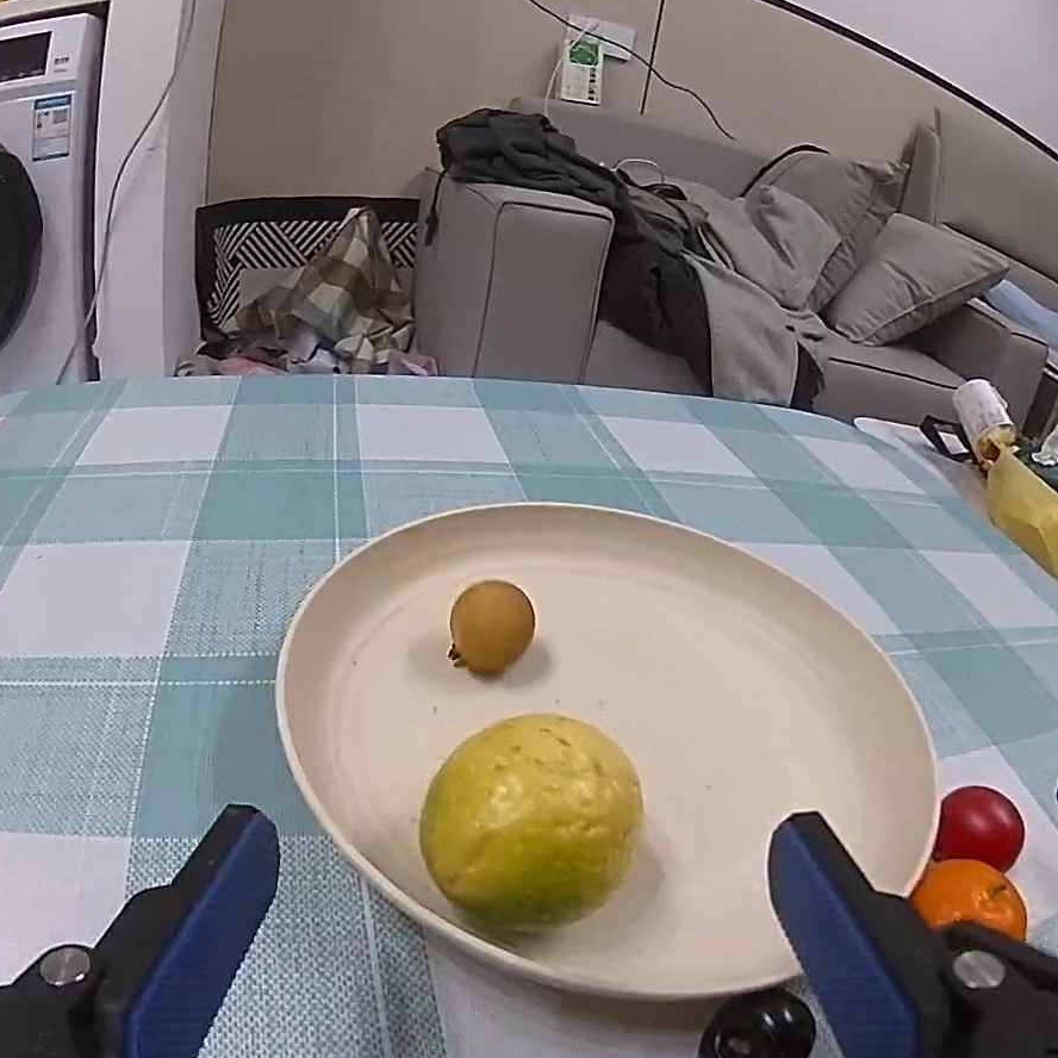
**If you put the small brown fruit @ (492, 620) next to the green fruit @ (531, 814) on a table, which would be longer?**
The green fruit.

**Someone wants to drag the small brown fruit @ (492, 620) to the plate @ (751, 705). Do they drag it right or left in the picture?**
Right.

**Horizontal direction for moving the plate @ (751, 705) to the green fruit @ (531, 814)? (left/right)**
Left.

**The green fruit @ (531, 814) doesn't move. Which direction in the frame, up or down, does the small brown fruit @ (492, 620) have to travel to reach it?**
Down.

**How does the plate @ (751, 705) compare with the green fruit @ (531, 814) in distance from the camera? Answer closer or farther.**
Farther.

